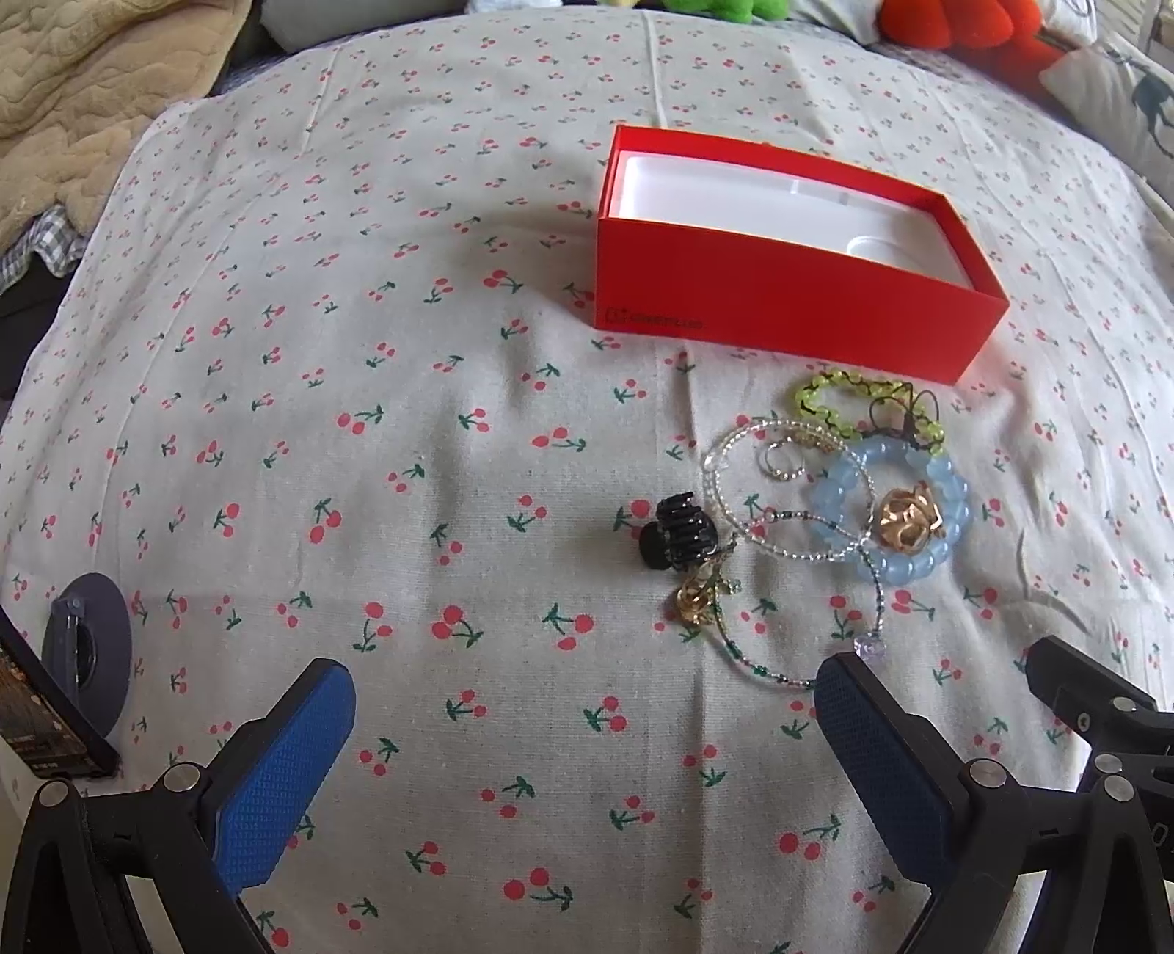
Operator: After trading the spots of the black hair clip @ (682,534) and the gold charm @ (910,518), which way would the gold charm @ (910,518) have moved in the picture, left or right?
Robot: left
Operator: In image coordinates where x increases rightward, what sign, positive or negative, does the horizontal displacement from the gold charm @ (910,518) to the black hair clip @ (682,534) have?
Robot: negative
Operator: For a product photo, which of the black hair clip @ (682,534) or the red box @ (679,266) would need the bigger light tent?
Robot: the red box
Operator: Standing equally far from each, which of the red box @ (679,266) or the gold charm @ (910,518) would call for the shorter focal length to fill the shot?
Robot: the red box
